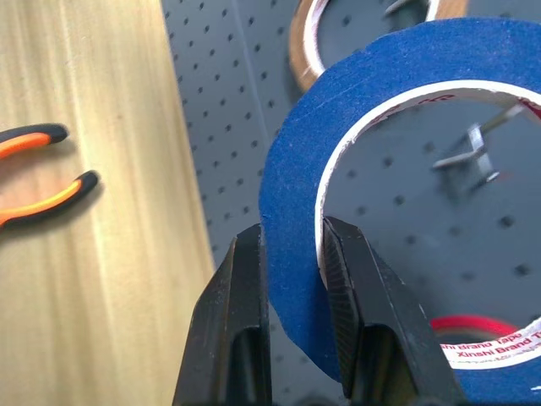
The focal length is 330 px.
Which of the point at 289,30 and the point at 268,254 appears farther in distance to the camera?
the point at 289,30

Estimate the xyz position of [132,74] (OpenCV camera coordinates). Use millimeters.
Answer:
(-120, -115, 293)

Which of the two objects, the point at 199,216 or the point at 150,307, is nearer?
the point at 150,307

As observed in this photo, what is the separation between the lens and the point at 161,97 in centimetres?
30.7

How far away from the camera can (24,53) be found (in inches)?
9.17

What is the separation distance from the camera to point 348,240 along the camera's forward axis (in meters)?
0.088

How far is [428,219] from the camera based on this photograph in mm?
180

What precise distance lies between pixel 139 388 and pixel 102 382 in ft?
0.086

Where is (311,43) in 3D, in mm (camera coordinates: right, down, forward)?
(28, -102, 210)

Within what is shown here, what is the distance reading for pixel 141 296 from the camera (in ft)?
0.809

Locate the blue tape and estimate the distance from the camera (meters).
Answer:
(397, 77), 0.096 meters

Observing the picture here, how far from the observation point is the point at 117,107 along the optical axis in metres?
0.275

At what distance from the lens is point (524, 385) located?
87 millimetres

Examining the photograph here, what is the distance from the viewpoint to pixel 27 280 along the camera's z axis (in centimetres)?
19.8

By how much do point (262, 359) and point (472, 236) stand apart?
147 mm

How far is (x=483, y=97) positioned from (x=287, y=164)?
2.33 inches

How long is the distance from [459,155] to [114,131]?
24.4 cm

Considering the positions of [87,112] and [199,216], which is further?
[199,216]
